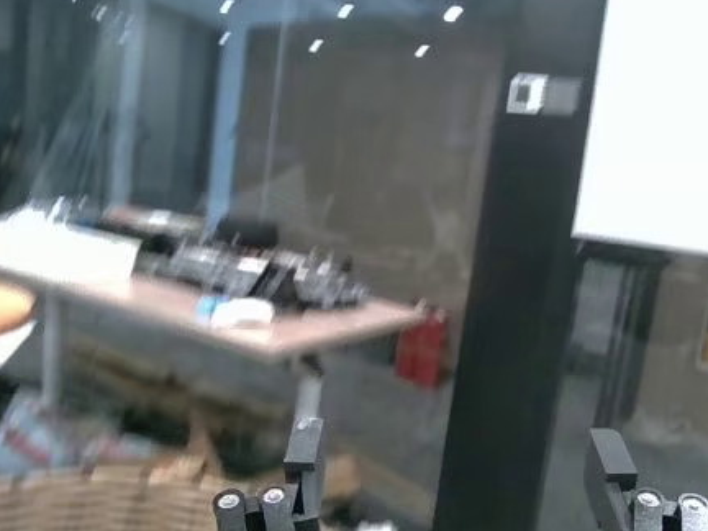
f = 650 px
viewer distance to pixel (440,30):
6ft
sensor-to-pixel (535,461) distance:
6ft
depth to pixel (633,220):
5ft
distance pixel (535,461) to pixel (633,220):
2ft
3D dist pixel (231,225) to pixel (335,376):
2ft
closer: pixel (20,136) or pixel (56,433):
pixel (56,433)
